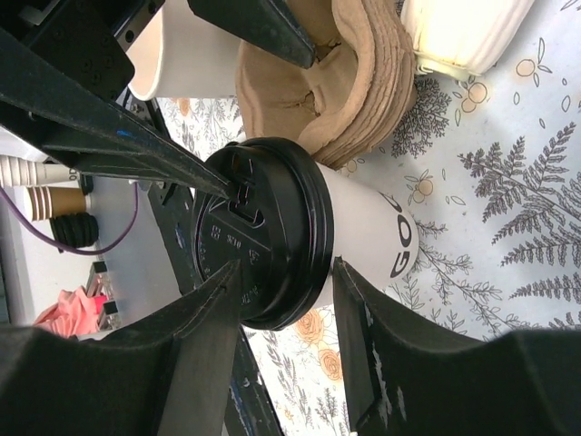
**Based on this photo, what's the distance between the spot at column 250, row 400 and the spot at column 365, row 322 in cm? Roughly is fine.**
~38 cm

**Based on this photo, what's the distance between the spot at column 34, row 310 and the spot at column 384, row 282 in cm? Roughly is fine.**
~242 cm

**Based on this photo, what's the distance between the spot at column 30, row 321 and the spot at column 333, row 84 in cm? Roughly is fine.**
~241 cm

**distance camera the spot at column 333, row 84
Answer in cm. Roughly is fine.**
It's 23 cm away.

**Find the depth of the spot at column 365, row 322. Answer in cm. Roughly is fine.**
It's roughly 9 cm from the lens.

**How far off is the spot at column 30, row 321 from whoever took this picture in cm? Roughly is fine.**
It's about 199 cm away.

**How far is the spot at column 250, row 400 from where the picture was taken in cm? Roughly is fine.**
About 41 cm from the camera.

